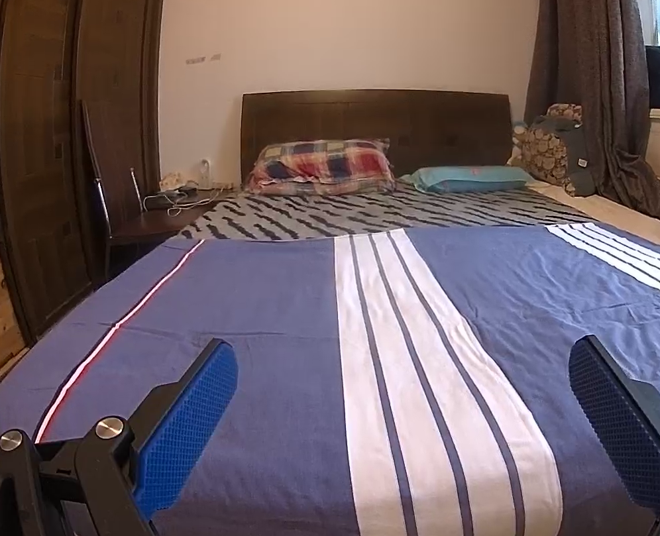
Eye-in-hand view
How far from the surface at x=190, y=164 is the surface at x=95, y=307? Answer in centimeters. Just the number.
169
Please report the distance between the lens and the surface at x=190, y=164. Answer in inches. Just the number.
87
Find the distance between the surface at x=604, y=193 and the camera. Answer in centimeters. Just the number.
145
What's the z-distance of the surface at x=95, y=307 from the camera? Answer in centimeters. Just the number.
70
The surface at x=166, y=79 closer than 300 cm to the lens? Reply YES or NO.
YES
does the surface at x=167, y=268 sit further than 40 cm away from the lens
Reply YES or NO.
YES
